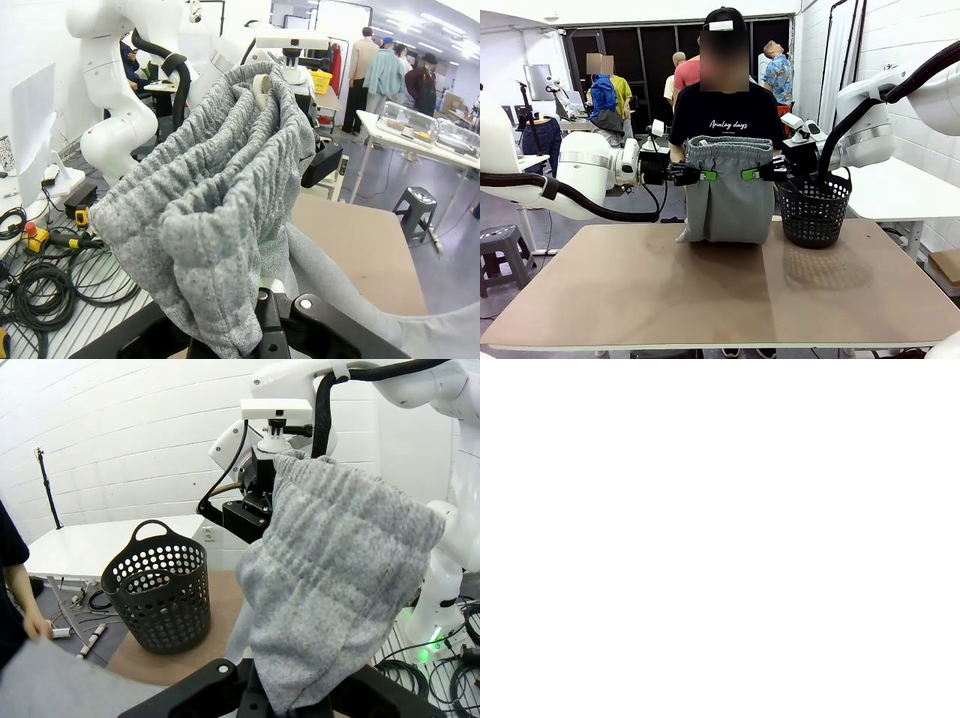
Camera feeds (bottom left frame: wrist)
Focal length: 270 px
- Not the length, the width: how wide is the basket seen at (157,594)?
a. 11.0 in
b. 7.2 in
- a
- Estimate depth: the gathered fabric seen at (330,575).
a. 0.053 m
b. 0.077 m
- b
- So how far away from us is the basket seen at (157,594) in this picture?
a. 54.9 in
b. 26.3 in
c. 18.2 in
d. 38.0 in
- c
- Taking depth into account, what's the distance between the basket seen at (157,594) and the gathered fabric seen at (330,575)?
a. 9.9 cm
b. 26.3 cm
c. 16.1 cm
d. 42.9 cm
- d
